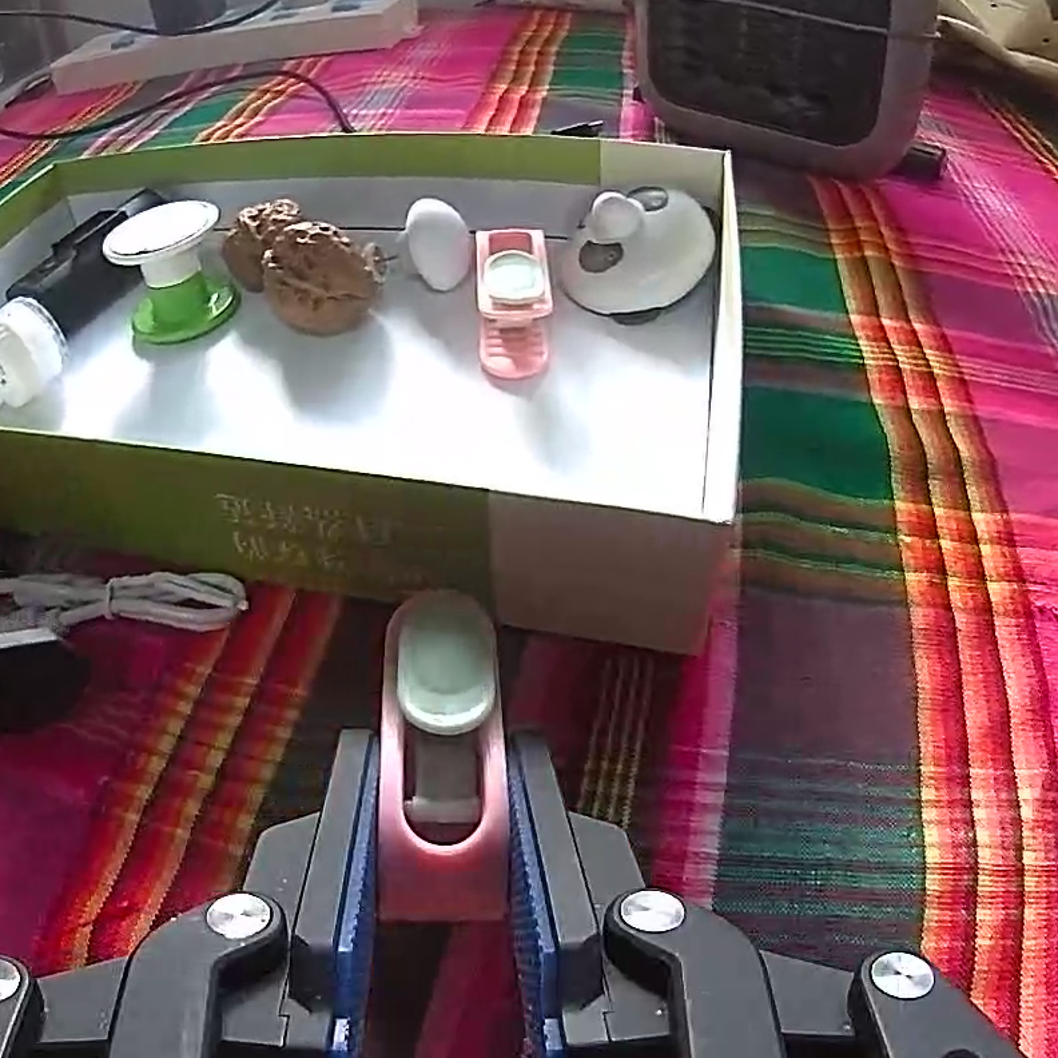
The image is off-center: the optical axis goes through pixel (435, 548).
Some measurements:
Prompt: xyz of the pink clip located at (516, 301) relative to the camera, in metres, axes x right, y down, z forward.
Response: (0.020, -0.057, 0.182)

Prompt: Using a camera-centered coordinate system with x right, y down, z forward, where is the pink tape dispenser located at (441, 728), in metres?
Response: (0.001, 0.025, 0.111)

